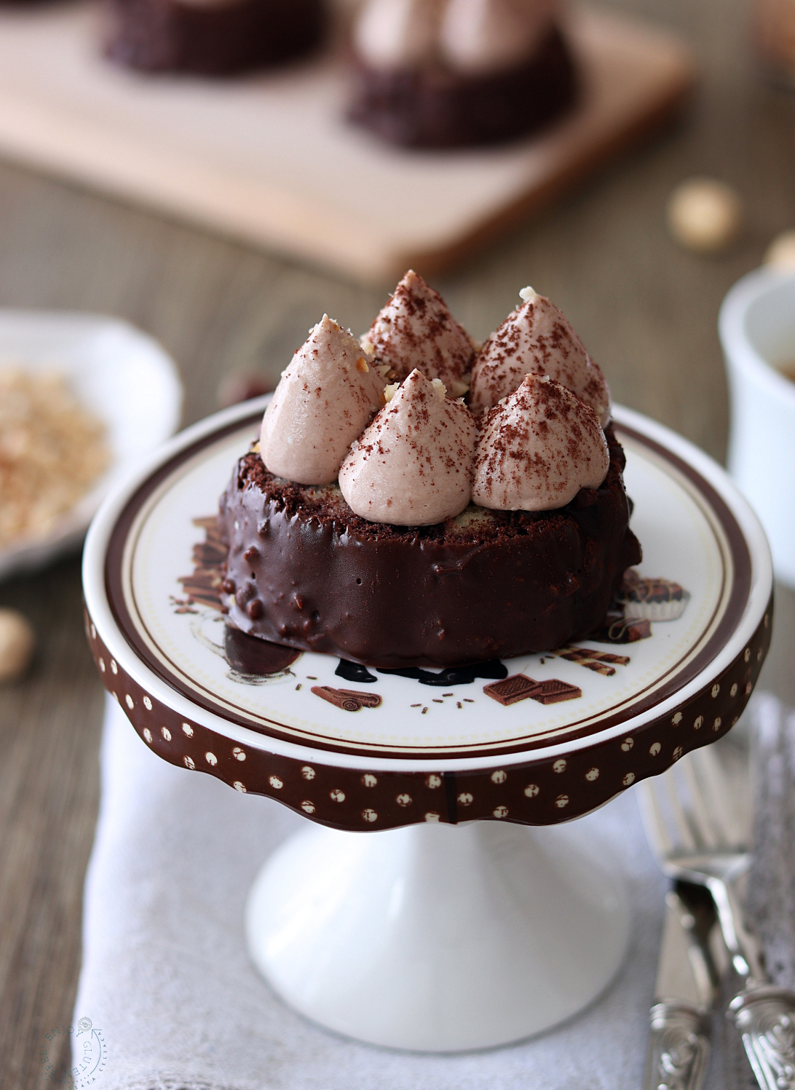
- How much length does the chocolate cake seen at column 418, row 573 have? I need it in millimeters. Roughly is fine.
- 75 mm
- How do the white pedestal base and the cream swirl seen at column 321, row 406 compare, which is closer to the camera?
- the cream swirl
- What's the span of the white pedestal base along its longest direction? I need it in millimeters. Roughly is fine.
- 81 mm
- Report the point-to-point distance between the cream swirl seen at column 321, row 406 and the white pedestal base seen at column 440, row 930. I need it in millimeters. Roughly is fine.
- 122 mm
